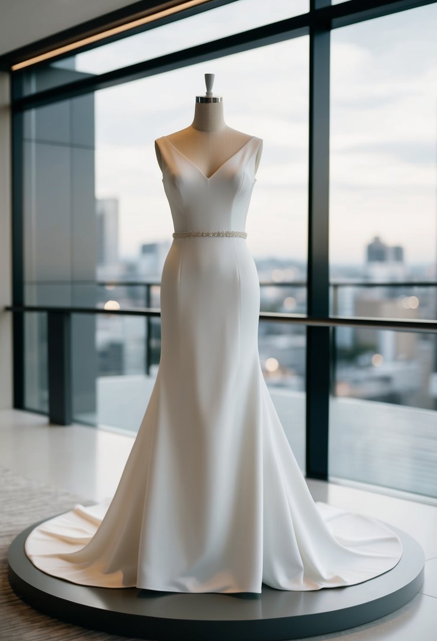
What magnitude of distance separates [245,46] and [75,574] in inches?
126

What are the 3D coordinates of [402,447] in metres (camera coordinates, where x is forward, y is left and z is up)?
(4.00, -0.98, -0.68)

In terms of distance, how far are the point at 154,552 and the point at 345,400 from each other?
2.02m

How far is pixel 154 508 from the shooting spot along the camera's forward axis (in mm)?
2387

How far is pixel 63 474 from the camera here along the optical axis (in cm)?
416

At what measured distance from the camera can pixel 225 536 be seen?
243cm

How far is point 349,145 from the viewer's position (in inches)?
283

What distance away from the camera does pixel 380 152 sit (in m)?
7.03

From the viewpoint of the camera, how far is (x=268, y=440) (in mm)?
2507

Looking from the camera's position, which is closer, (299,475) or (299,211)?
(299,475)

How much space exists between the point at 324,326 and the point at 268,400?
137 cm

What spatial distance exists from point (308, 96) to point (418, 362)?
6.35ft

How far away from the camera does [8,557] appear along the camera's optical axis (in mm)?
2682

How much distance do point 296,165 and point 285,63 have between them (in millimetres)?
1391

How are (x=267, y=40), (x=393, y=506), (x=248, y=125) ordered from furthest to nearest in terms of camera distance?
1. (x=248, y=125)
2. (x=267, y=40)
3. (x=393, y=506)

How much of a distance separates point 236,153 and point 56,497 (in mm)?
1986

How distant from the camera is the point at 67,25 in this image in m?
5.16

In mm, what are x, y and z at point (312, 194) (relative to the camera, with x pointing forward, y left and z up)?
(4044, -503, 676)

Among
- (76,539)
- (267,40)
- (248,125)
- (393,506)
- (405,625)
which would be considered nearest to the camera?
(405,625)

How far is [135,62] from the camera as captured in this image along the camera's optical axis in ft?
17.0

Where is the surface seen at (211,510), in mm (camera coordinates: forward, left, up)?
(2413, 22, -608)

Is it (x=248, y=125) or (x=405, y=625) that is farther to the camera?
(x=248, y=125)

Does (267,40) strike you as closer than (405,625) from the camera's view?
No
